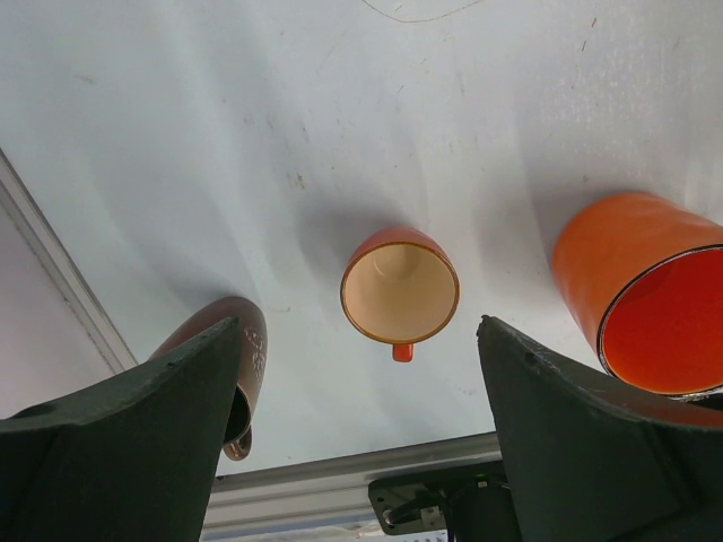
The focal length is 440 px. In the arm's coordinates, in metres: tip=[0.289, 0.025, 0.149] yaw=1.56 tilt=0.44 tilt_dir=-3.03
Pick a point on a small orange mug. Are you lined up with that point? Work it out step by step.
Small orange mug: pixel (400, 282)
Where the gripper would land: (375, 208)
Offset right in the image ≈ 0.018 m
Offset up in the image ≈ -0.047 m
Image right, in the arm's axes = (cos(yaw), sin(yaw)) = (cos(1.56), sin(1.56)) = (0.011, 1.000)
Image up, in the arm's axes = (-sin(yaw), cos(yaw)) = (-1.000, 0.011)
Move = offset right × image right + offset up × image up = 0.018 × (0.011, 1.000) + (-0.047) × (-1.000, 0.011) = (0.047, 0.017) m
New position = tip + move = (0.289, 0.025) + (0.047, 0.017) = (0.336, 0.042) m
Length of the move = √(0.047² + 0.017²) = 0.050 m
Lined up (within 0.02 m)? 0.050 ≥ 0.02, so no
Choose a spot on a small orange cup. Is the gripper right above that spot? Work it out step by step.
Small orange cup: pixel (636, 260)
Where the gripper would land: (375, 208)
Offset right in the image ≈ 0.125 m
Offset up in the image ≈ -0.002 m
Image right, in the arm's axes = (cos(yaw), sin(yaw)) = (cos(1.56), sin(1.56)) = (0.011, 1.000)
Image up, in the arm's axes = (-sin(yaw), cos(yaw)) = (-1.000, 0.011)
Move = offset right × image right + offset up × image up = 0.125 × (0.011, 1.000) + (-0.002) × (-1.000, 0.011) = (0.003, 0.125) m
New position = tip + move = (0.289, 0.025) + (0.003, 0.125) = (0.292, 0.150) m
Length of the move = √(0.003² + 0.125²) = 0.125 m
Lined up (within 0.02 m)? 0.125 ≥ 0.02, so no
